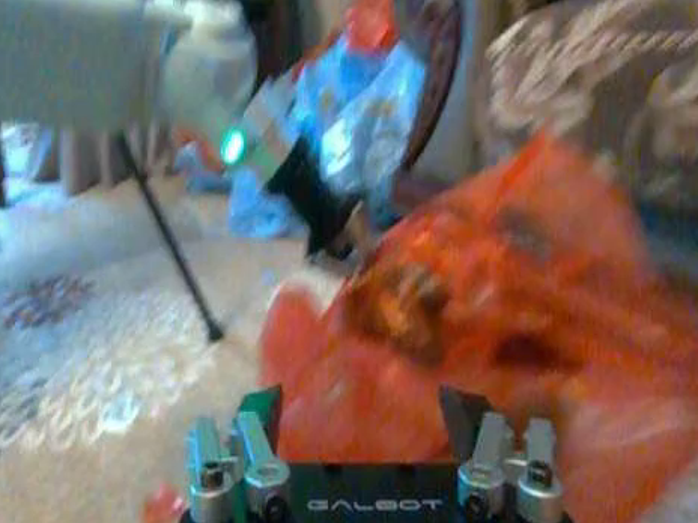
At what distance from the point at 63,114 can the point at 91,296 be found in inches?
29.89

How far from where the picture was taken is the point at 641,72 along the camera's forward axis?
704 millimetres

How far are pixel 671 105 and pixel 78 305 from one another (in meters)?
1.138

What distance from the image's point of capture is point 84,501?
2.092 ft

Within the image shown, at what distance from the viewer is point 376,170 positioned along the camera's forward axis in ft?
4.287

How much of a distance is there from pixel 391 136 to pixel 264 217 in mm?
402

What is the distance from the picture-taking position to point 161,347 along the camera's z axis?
938 mm

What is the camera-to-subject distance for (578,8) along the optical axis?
2.656ft

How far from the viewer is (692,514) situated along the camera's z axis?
63.7 centimetres

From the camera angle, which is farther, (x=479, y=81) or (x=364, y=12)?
(x=364, y=12)

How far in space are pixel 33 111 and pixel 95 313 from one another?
694 millimetres

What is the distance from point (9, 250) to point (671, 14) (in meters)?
1.553

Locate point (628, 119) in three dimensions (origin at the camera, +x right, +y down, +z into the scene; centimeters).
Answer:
(40.5, -15.5, 71.9)

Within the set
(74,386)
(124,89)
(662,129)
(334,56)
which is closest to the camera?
(124,89)

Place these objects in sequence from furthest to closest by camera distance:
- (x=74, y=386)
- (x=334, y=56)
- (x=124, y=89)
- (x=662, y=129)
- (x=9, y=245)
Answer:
1. (x=334, y=56)
2. (x=9, y=245)
3. (x=74, y=386)
4. (x=662, y=129)
5. (x=124, y=89)

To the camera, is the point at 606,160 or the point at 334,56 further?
the point at 334,56

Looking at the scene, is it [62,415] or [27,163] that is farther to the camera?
[27,163]

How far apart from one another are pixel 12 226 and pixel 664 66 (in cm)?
167.5

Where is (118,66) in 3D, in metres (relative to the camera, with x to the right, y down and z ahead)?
(-0.208, -0.132, 0.431)

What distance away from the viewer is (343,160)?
1.315m

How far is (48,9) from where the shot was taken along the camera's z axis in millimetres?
395

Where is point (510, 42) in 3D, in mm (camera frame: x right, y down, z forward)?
(291, -296, 884)

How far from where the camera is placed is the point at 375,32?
1595mm
